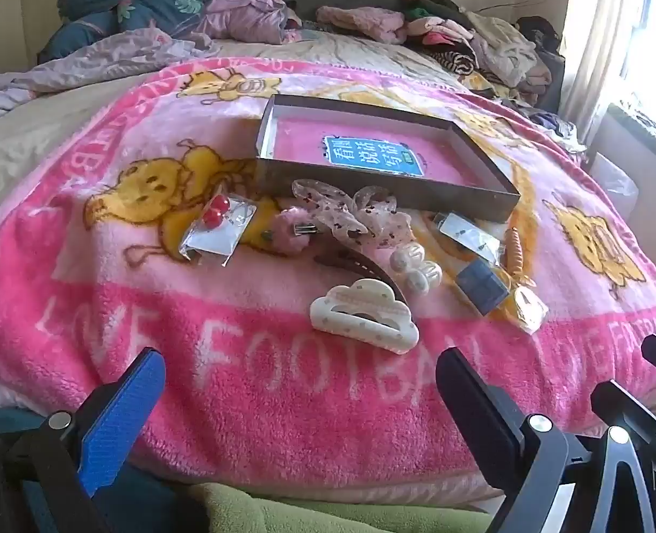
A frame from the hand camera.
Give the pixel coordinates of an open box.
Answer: (385,161)
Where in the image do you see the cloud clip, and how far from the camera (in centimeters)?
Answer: (364,314), 22.4 cm
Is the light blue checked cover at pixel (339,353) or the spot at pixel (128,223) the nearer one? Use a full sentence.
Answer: I can't answer that: there isn't a light blue checked cover in the photo.
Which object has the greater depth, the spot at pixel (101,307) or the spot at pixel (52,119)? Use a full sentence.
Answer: As for the spot at pixel (101,307) and the spot at pixel (52,119), the farther away is the spot at pixel (52,119).
